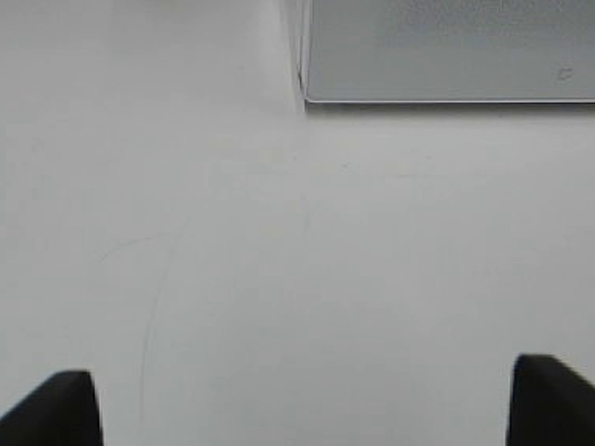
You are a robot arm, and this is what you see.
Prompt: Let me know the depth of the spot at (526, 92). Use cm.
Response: 56

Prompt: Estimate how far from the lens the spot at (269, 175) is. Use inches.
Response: 21

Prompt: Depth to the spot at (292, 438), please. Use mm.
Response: 397

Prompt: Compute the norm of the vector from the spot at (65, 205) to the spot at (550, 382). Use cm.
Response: 44

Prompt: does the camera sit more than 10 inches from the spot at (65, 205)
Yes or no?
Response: Yes

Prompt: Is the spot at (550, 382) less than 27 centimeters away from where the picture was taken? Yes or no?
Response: Yes

